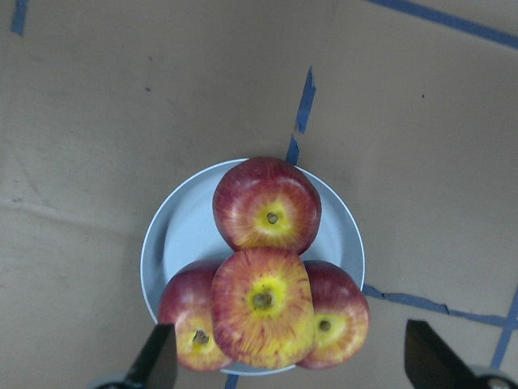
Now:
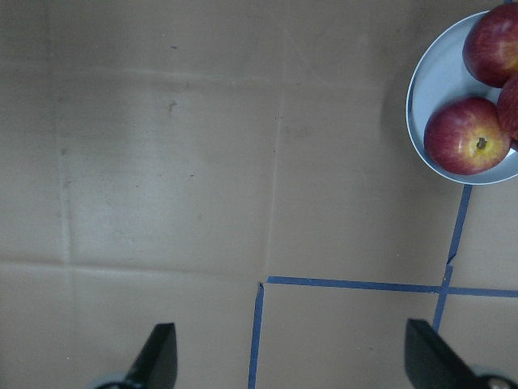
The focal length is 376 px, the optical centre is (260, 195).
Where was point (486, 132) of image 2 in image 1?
[204, 325]
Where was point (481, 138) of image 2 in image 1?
[199, 332]
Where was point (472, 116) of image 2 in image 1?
[191, 297]
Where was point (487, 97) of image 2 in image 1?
hidden
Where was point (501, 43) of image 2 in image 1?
[234, 211]
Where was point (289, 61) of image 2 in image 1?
[5, 169]
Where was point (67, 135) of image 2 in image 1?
out of view
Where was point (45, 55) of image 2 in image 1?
out of view
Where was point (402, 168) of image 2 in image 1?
[147, 331]
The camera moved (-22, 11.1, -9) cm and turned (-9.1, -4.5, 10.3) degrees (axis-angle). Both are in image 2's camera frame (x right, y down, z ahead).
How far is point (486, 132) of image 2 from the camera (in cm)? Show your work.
In image 1: (204, 325)
Lens distortion: small
Without the rotation = (204, 325) rotated by (9.1, 4.5, -10.3) degrees = (253, 266)
Parallax in x = 253 - 486 = -233 px
Pixels from centre = 253 - 260 = -7 px
Depth = (focal length · move right - pixels from centre · move ahead) / parallax = (376 · (-22) - (-7) · (-9)) / (-233) = (-8272 - 63) / (-233) = -8335 / (-233) = 35.8 cm
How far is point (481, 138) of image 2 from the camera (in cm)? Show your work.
In image 1: (199, 332)
Lens distortion: small
Without the rotation = (199, 332) rotated by (9.1, 4.5, -10.3) degrees = (250, 273)
Parallax in x = 250 - 481 = -231 px
Pixels from centre = 250 - 260 = -10 px
Depth = (focal length · move right - pixels from centre · move ahead) / parallax = (376 · (-22) - (-10) · (-9)) / (-231) = (-8272 - 90) / (-231) = -8362 / (-231) = 36.2 cm
